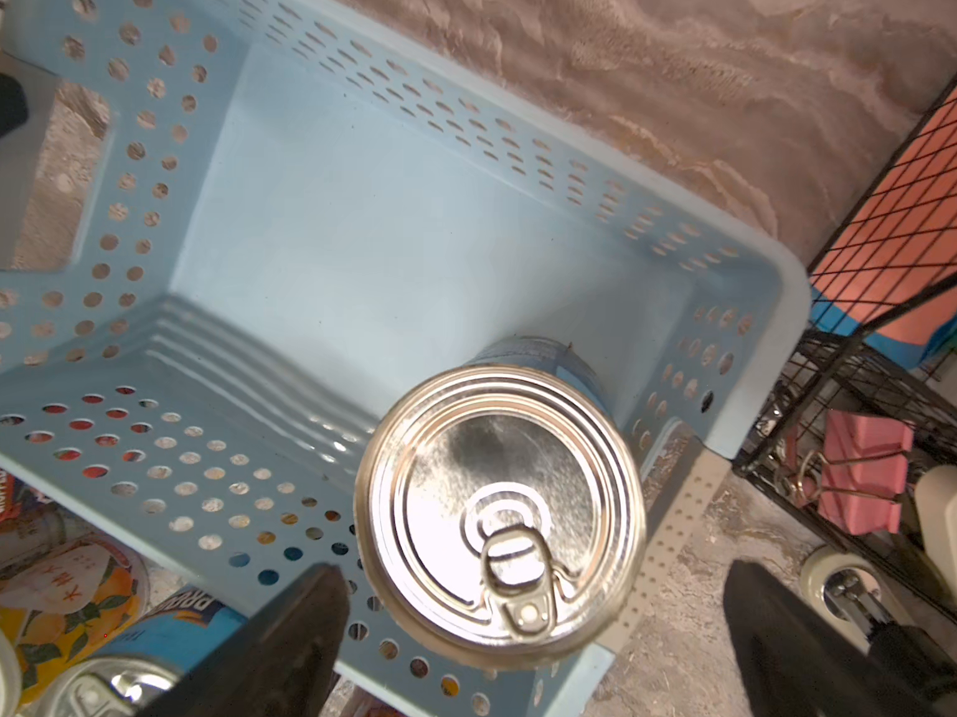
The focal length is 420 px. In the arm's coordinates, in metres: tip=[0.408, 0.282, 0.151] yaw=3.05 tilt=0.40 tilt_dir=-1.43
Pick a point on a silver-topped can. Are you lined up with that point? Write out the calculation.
Silver-topped can: pixel (502, 516)
Spot straight below the gripper: (553, 523)
Error right in the picture ≈ -0.015 m
Error up in the picture ≈ 0.001 m
Picture right, in the arm's axes = (cos(yaw), sin(yaw)) = (cos(3.05), sin(3.05)) = (-0.996, 0.091)
Picture up, in the arm's axes = (-sin(yaw), cos(yaw)) = (-0.091, -0.996)
Move = error right × picture right + error up × picture up = -0.015 × (-0.996, 0.091) + 0.001 × (-0.091, -0.996) = (0.015, -0.002) m
Goal = tip + move = (0.408, 0.282) + (0.015, -0.002) = (0.423, 0.280) m
Length of the move = √(0.015² + (-0.002)²) = 0.015 m
Lined up (within 0.02 m)? 0.015 < 0.02, so yes
